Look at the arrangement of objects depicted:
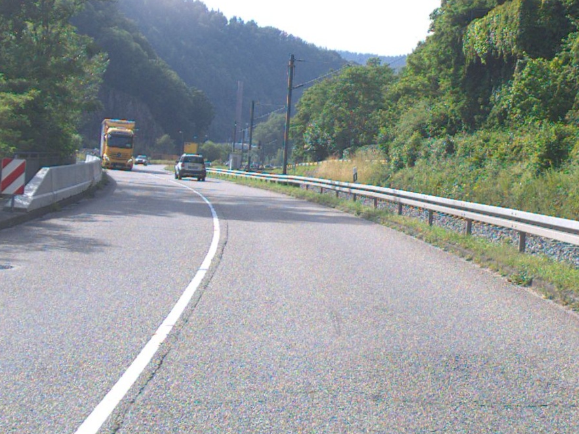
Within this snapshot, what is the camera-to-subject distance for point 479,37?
55603 millimetres

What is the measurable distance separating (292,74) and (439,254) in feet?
156

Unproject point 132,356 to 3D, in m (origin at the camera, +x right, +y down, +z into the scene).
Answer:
(-1.20, 1.02, 8.29)

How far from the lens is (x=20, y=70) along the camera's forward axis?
3514 cm

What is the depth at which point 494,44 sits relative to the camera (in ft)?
177

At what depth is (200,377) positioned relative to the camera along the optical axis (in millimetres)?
7633

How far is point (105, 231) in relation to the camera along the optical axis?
2189cm

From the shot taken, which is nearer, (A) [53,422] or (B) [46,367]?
(A) [53,422]

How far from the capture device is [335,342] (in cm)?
910

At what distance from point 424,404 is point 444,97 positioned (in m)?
60.2

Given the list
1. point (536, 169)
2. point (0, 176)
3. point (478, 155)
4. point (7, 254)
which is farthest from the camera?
point (478, 155)

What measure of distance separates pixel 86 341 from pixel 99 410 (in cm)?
256

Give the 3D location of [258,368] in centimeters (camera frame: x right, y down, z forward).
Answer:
(-22, 107, 799)

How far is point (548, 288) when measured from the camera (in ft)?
41.8

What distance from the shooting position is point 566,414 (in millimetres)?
6579

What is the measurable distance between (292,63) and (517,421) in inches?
2339

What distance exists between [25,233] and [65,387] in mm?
13981

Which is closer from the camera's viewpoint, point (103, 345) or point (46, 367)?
point (46, 367)

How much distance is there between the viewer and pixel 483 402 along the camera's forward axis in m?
6.92

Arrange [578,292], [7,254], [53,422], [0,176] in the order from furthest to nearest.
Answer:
1. [0,176]
2. [7,254]
3. [578,292]
4. [53,422]

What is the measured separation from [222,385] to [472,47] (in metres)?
52.4

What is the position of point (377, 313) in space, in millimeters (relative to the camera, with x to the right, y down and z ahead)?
(909, 948, 10930)
